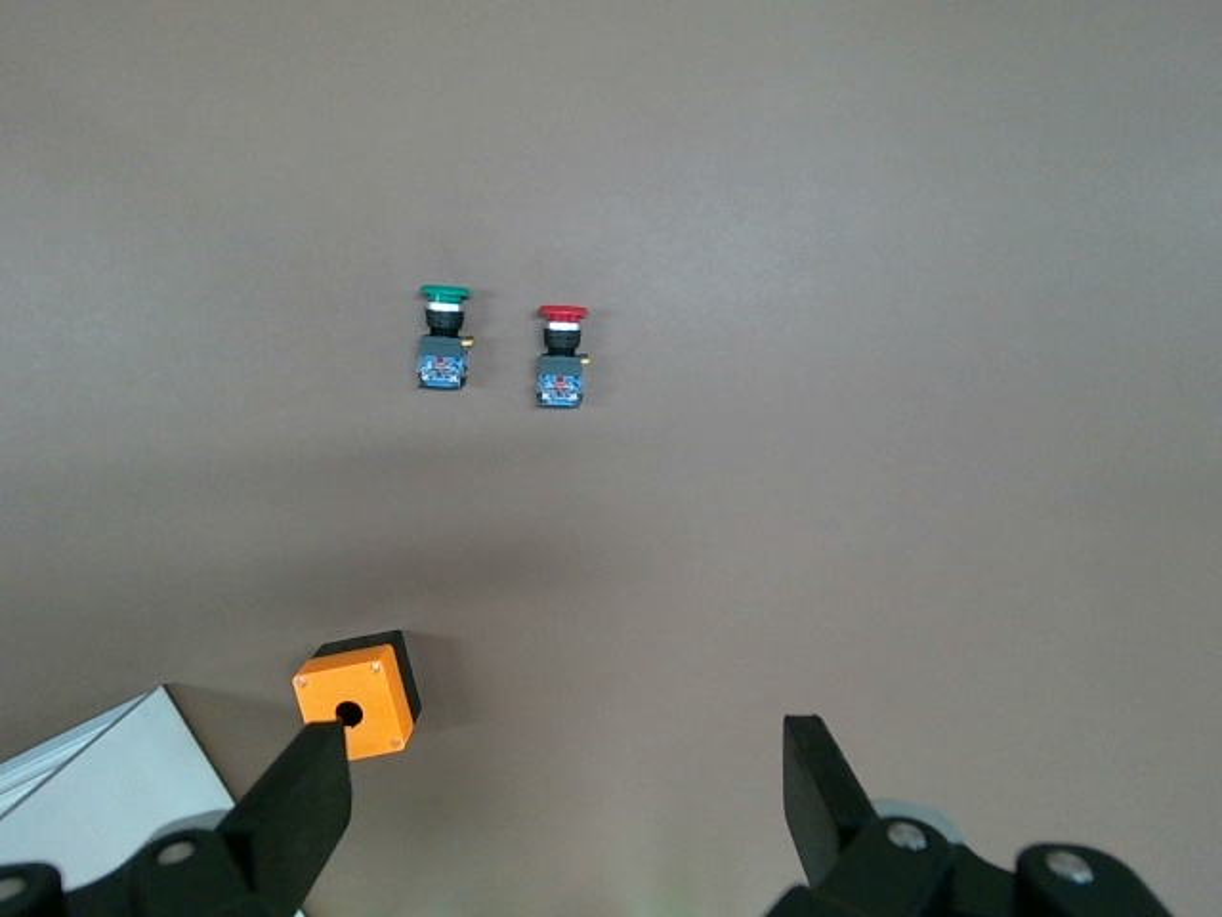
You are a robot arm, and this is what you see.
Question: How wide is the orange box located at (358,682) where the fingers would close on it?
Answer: 87 mm

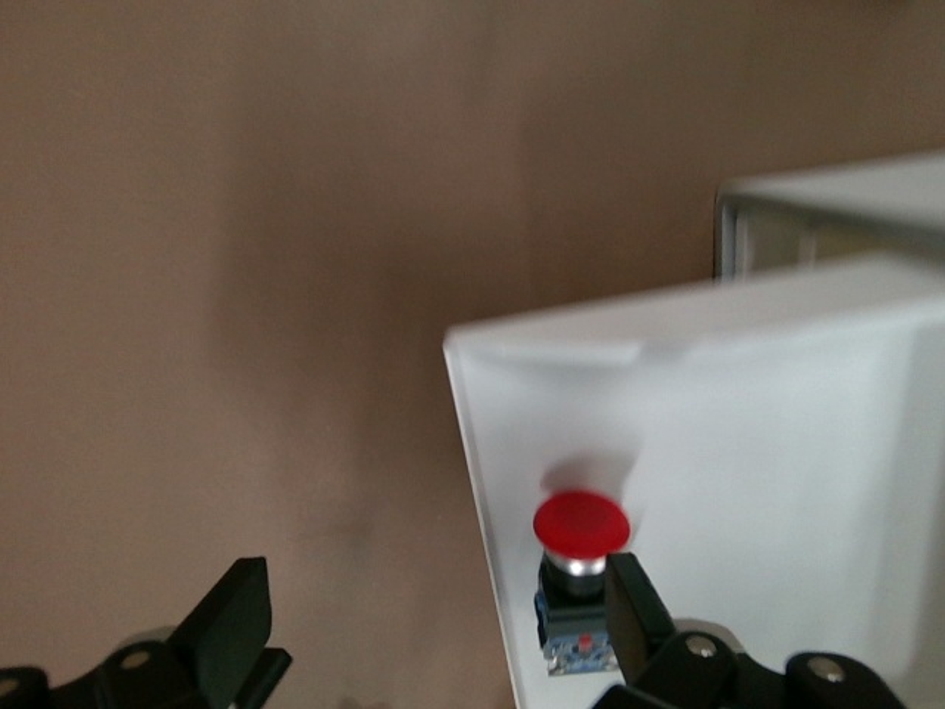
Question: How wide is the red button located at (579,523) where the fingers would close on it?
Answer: 39 mm

